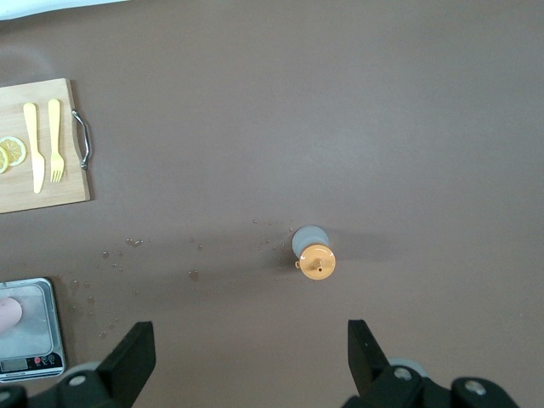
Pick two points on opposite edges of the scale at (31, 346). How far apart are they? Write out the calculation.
Real span ≈ 20.1 cm
Edge pixels: (20, 281), (33, 378)
Apparent span = √((33 - 20)² + (378 - 281)²) = 98 px
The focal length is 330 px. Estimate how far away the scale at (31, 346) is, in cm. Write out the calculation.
Distance from the camera = focal length × real span / apparent span = 330 × 20.1 / 98 = 67.7 cm
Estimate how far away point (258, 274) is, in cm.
65.2
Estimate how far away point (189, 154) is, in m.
0.644
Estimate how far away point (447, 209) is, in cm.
62.8
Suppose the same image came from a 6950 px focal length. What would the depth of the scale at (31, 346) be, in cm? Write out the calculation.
Distance from the camera = focal length × real span / apparent span = 6950 × 20.1 / 98 = 1425.5 cm
